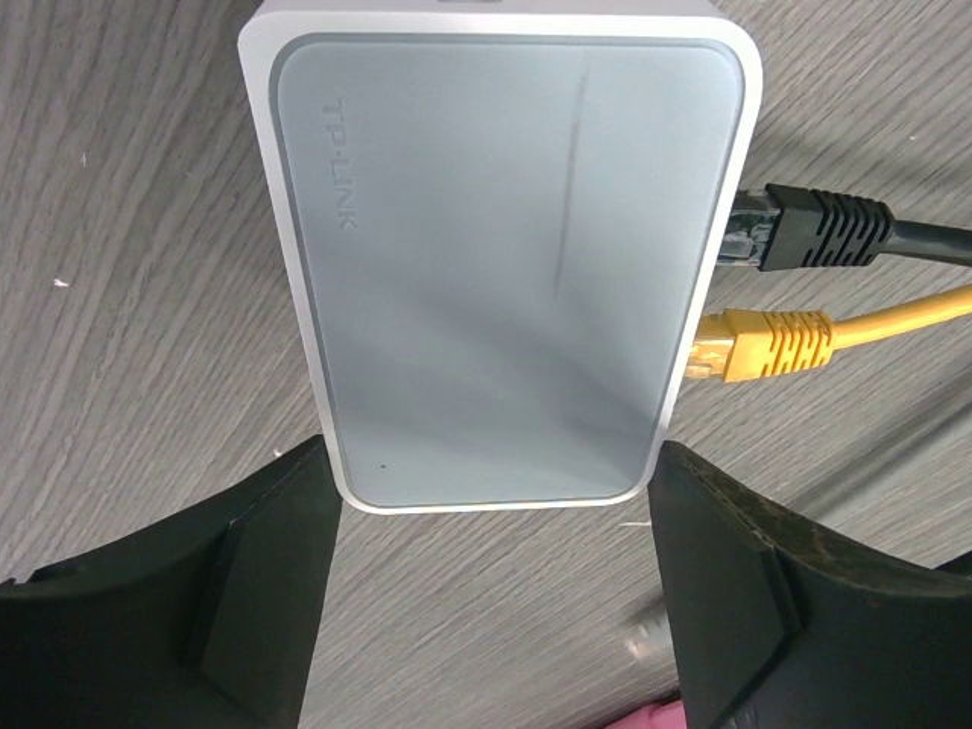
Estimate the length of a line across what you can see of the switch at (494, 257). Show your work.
Actual size ~ 6.7 cm
Edge pixels: (284, 257), (716, 257)
Apparent size = 716 - 284 = 432 px
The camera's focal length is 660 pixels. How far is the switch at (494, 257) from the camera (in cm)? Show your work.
Distance = focal length * actual size / apparent size = 660 * 6.7 / 432 = 10.2 cm
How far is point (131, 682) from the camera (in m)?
0.065
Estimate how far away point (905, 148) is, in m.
0.139
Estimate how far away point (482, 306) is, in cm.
10.8
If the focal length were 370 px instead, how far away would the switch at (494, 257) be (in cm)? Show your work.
Distance = focal length * actual size / apparent size = 370 * 6.7 / 432 = 5.7 cm
